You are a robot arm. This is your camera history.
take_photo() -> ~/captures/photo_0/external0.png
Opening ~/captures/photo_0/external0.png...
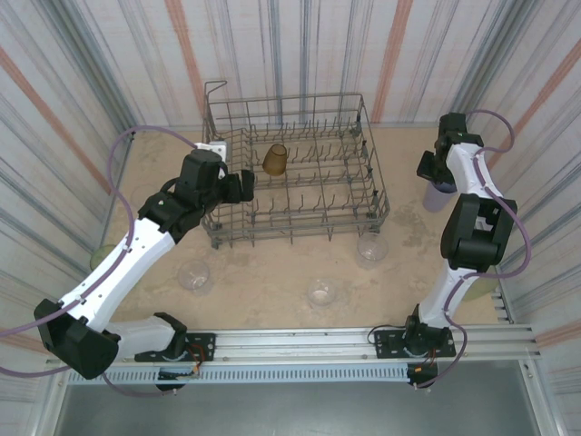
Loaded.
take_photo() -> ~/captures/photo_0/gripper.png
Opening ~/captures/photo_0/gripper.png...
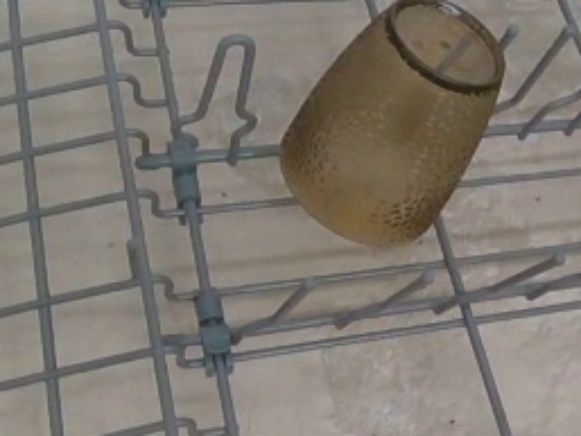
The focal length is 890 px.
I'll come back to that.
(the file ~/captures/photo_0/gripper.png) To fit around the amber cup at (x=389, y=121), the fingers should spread 6.6 cm.
